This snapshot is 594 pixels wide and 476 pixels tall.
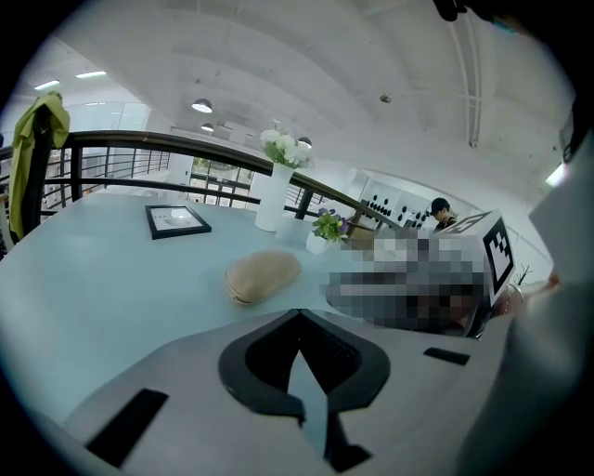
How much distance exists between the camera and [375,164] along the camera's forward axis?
312.3cm

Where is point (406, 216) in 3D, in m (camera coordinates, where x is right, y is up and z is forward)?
(3.480, 0.729, 3.783)

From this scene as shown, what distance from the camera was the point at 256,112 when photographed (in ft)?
11.42

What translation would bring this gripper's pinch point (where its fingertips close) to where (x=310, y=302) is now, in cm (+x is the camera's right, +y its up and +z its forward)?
(1.8, -7.1, 14.9)

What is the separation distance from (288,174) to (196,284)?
1.364ft

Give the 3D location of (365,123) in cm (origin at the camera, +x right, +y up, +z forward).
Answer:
(191.8, 325.7, 304.2)

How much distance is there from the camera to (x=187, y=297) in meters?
0.17

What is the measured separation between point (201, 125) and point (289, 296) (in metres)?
6.24

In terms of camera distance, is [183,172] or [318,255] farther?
[183,172]

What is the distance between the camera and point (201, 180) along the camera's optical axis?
173.22 inches

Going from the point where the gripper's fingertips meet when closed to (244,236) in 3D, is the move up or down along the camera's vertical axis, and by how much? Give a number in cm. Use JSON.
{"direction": "up", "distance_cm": 6.1}

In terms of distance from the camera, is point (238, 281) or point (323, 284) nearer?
point (238, 281)

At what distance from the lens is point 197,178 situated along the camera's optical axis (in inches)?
170.26

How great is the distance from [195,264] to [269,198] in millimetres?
321

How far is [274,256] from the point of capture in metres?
0.26

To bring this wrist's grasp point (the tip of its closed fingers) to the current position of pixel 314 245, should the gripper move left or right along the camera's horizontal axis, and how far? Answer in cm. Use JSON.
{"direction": "right", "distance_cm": 5.0}

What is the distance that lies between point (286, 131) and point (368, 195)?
17.013ft

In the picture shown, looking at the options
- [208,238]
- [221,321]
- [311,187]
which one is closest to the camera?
[221,321]

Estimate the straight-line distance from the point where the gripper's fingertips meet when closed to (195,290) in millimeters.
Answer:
184

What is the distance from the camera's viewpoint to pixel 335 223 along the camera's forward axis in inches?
16.29

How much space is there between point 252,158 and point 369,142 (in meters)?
3.96

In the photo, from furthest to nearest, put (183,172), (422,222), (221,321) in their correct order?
(183,172) → (422,222) → (221,321)

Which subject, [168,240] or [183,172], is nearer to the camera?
[168,240]

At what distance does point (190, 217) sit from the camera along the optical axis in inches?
14.32

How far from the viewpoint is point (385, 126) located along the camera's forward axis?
2688 millimetres

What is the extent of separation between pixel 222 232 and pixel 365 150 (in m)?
4.31

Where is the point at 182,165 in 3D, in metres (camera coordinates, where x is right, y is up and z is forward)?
(-4.134, 2.641, 3.885)
